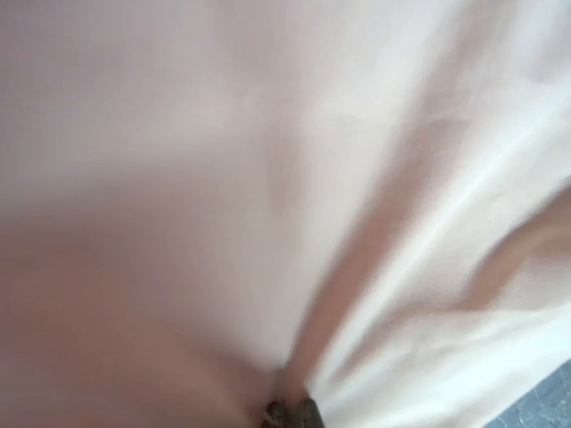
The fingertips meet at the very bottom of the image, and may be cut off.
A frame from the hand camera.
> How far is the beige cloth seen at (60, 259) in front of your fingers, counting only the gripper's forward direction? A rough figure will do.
1 centimetre ahead.
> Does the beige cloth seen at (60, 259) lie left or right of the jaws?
For the beige cloth seen at (60, 259), it's left.
